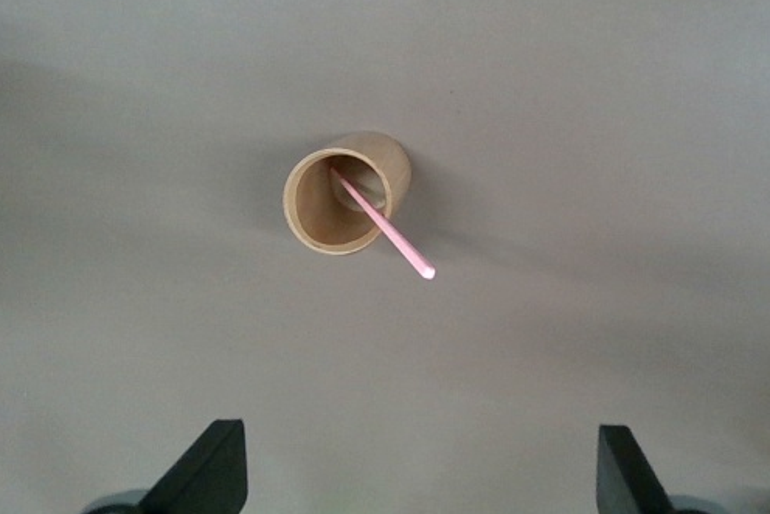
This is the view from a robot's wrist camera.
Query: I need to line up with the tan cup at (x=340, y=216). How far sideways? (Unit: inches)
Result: From here, 4 in left.
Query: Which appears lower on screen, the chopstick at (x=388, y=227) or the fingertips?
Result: In the photo, the fingertips appear lower than the chopstick at (x=388, y=227).
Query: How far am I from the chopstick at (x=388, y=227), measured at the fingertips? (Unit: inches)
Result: About 11 in straight-line.
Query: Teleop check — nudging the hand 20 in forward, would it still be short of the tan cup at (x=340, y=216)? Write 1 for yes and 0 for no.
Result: 0
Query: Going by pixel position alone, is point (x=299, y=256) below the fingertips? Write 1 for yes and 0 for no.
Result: 0.
